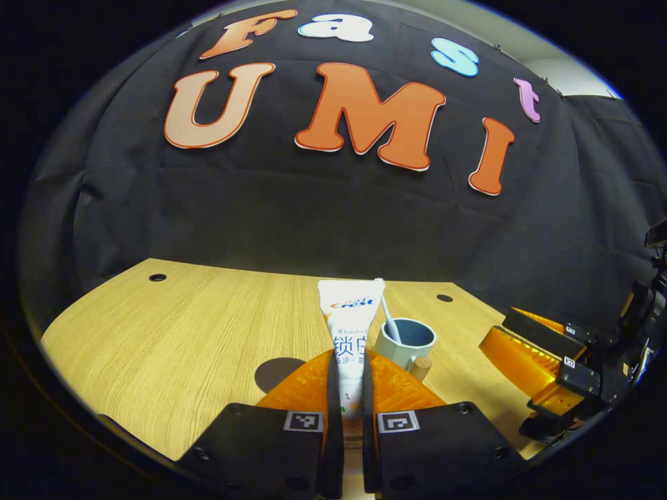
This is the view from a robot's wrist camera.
How far off is pixel <424, 395> from whoever took this picture? I need it in centimetres.
Around 7.1 centimetres
Camera distance of pixel <500, 153>? I need it in centimetres.
Around 53.7 centimetres
Relative to the camera, is pixel <358, 226> farther off than pixel <322, 164>? Reply YES or NO.
YES
Checking: how far is pixel <343, 351> from my camera right now? I need it in centimetres.
Around 11.0 centimetres
Pixel <205, 138> or pixel <407, 222>: which one is farther away from the camera?
Pixel <407, 222>
What is the true 3D distance from pixel <407, 222> to pixel <424, 395>? I need it in centimetres.
Around 60.1 centimetres
